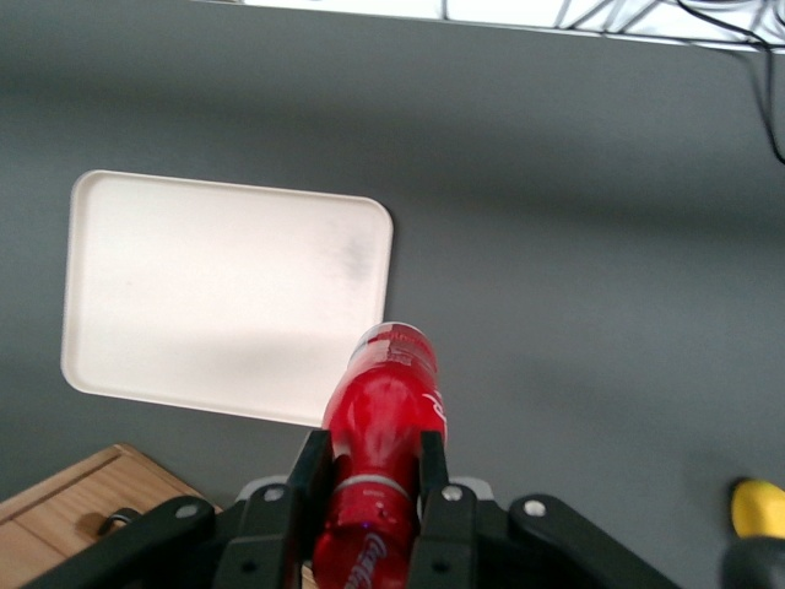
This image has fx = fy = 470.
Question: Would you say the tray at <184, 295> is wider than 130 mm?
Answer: Yes

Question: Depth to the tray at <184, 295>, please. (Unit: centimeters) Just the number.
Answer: 55.9

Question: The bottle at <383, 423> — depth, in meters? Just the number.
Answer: 0.149

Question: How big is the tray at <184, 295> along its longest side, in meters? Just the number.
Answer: 0.386

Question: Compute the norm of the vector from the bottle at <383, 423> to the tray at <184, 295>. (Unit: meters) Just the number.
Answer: 0.481

